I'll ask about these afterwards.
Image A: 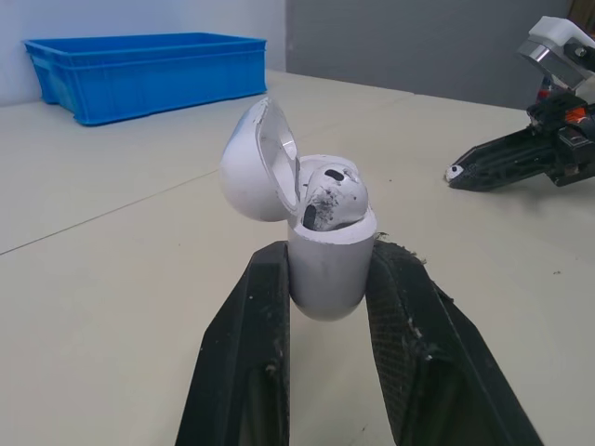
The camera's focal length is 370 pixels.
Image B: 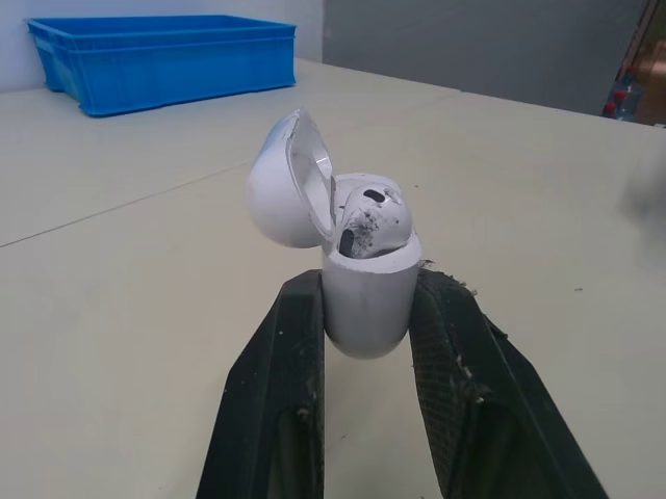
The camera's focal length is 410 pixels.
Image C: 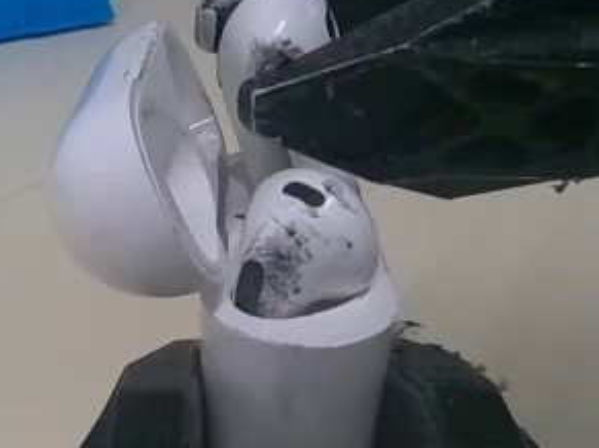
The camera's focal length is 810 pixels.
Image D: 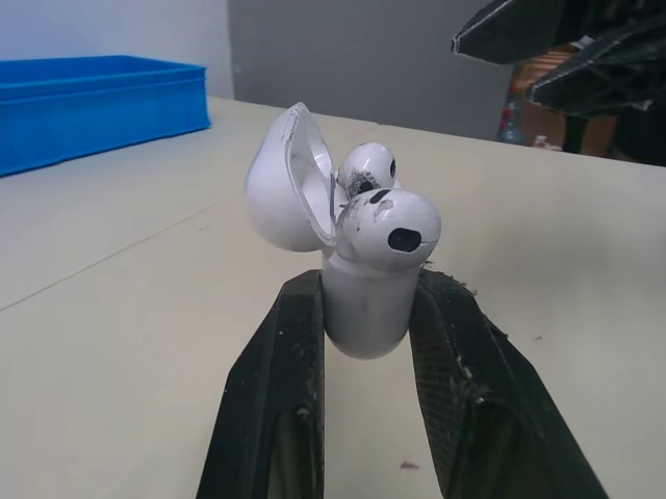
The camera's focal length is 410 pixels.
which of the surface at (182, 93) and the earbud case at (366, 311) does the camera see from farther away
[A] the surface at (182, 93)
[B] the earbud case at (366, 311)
A
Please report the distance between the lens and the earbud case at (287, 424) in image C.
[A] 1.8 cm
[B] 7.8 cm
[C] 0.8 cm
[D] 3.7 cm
B
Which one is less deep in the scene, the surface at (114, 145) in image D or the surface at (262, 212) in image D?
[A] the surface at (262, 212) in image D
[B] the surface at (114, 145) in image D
A
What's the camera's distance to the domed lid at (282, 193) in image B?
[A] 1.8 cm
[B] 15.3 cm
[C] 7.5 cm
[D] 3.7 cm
C
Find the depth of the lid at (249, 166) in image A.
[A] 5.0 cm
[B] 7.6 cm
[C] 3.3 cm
B
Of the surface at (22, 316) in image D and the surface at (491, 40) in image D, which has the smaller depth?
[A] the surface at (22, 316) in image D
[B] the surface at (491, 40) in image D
B
